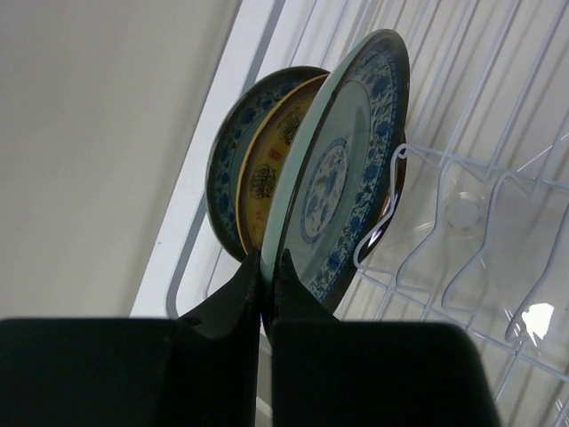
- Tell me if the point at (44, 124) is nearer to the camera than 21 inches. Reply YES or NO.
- YES
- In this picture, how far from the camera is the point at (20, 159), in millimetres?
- 327 millimetres
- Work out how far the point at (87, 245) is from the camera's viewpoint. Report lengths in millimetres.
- 414 millimetres
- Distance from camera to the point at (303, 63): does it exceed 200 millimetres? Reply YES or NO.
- YES
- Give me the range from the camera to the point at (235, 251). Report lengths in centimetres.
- 23.0 centimetres
